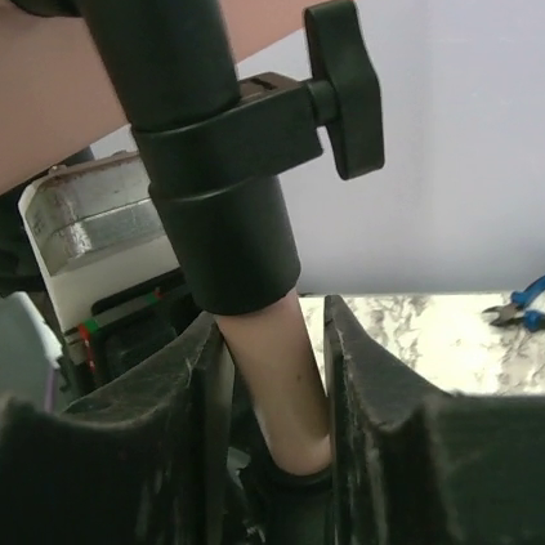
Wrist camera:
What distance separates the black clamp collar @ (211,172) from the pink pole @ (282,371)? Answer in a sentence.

Measured in 3D, the distance from the black clamp collar @ (211,172) to the pink pole @ (282,371) is 4.5 cm.

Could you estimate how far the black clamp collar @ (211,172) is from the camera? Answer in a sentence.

The estimated depth of the black clamp collar @ (211,172) from the camera is 8.9 cm.

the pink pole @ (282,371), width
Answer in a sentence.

The breadth of the pink pole @ (282,371) is about 1.6 cm.

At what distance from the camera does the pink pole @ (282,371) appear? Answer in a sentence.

In this image, the depth of the pink pole @ (282,371) is roughly 10.6 cm.

